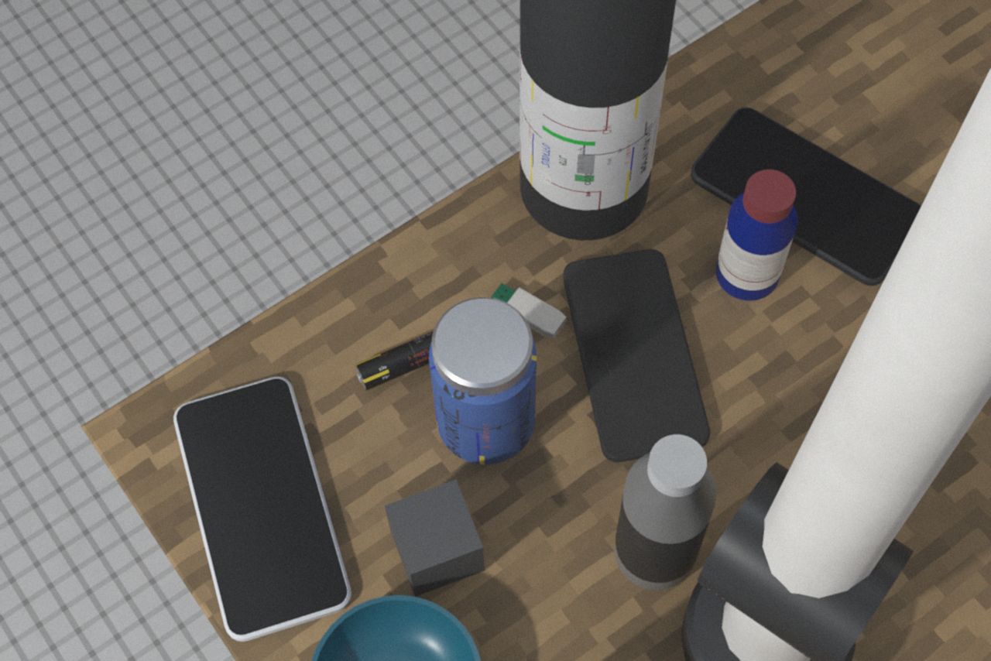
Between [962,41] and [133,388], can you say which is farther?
[133,388]

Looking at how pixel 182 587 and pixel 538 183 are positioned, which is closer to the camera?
pixel 538 183

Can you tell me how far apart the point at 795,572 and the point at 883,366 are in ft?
0.574

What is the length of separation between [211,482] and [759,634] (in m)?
0.349

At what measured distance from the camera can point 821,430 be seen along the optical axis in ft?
2.132

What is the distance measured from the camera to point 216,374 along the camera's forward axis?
0.984 meters

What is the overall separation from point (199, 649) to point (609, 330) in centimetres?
103.3

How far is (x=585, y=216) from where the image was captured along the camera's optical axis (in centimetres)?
99.5

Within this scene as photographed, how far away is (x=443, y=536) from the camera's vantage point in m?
0.887

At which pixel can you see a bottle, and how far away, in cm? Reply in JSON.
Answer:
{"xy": [664, 513], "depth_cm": 81.5}

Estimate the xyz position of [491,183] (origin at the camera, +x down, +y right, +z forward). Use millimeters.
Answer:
(-100, -3, 1045)

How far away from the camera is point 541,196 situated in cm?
99.5

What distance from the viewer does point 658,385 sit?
967mm

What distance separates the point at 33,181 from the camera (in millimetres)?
2138

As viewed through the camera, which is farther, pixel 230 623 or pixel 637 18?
pixel 230 623

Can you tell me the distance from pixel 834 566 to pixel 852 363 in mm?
136

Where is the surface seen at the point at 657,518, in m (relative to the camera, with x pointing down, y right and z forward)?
(0.101, 0.087, 0.819)

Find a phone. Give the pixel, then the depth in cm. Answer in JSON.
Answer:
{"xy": [826, 197], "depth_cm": 102.6}

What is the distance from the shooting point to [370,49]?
2.230 meters
